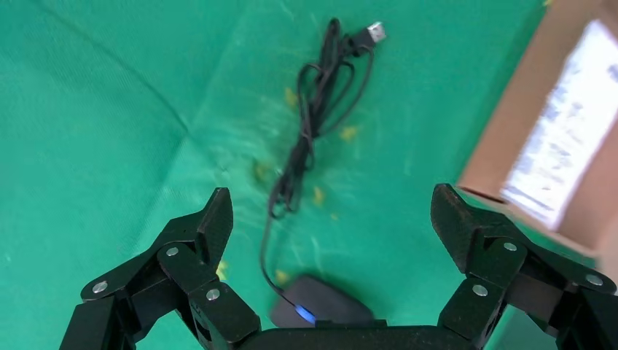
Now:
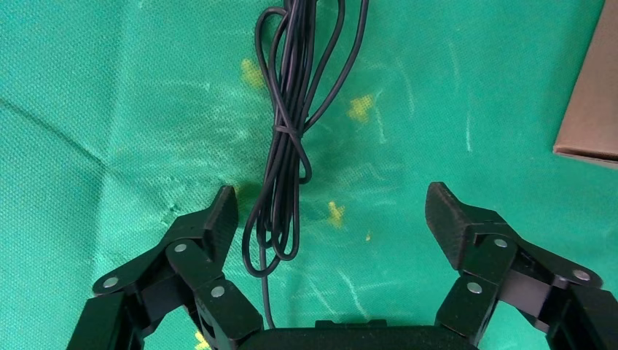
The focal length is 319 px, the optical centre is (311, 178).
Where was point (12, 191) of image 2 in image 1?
[128, 134]
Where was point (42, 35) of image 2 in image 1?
[178, 47]
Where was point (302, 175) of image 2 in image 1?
[307, 165]
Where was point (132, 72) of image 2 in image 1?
[221, 80]
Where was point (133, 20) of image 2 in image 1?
[231, 51]
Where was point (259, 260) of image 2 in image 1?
[266, 214]
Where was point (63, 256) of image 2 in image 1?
[144, 184]
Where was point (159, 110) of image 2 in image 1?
[231, 106]
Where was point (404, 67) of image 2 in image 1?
[378, 114]
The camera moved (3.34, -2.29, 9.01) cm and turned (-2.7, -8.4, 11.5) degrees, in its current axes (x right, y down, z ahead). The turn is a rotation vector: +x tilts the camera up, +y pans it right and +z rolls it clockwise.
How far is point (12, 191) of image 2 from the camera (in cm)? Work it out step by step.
Same point in image 1: (128, 134)
Lens distortion: small
With the camera's turn undone = (128, 134) rotated by (2.7, 8.4, -11.5) degrees = (179, 153)
Disparity in x = 179 − 12 = 167 px
Pixels from centre = 179 − 311 = -132 px
Depth = (focal length × move right − pixels from centre × move ahead) ÷ disparity = (319 × 3.34 − (-132) × 9.01) ÷ 167 = (1065.46 − (-1189.32)) ÷ 167 = 2254.78 ÷ 167 = 13.5 cm
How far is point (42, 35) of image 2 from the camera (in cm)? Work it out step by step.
Same point in image 1: (178, 47)
Lens distortion: small
With the camera's turn undone = (178, 47) rotated by (2.7, 8.4, -11.5) degrees = (204, 61)
Disparity in x = 204 − 42 = 162 px
Pixels from centre = 204 − 311 = -107 px
Depth = (focal length × move right − pixels from centre × move ahead) ÷ disparity = (319 × 3.34 − (-107) × 9.01) ÷ 162 = (1065.46 − (-964.07)) ÷ 162 = 2029.53 ÷ 162 = 12.5 cm
